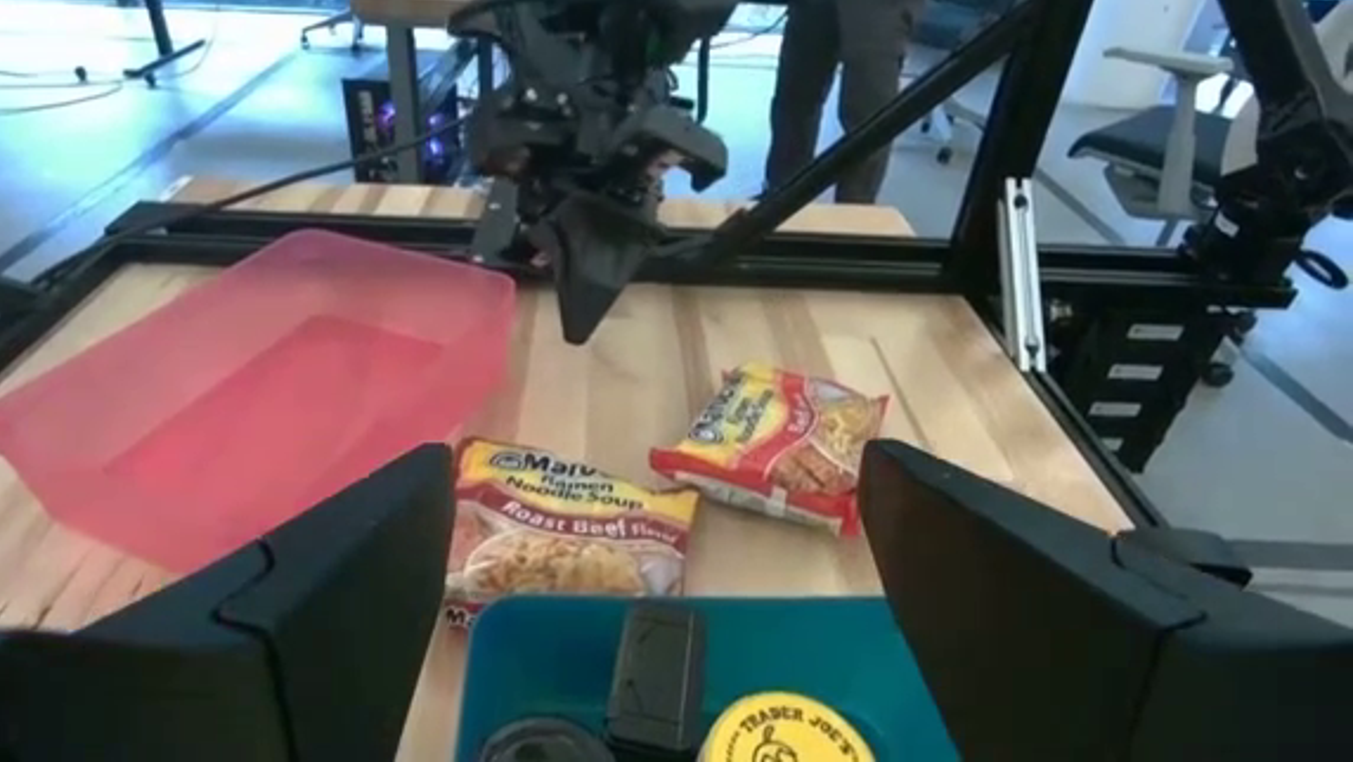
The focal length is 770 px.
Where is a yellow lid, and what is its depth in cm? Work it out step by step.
Pixel: (777, 727)
Opposite edges: (713, 727), (852, 727)
Apparent size = 852 - 713 = 139 px
Physical size ~ 4.0 cm
Distance = focal length * physical size / apparent size = 770 * 4.0 / 139 = 22.2 cm
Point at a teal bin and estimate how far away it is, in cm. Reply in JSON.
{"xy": [819, 647], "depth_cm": 31.8}
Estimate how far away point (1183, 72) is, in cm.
176.6
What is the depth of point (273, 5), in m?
4.38
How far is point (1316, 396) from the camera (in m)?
1.91
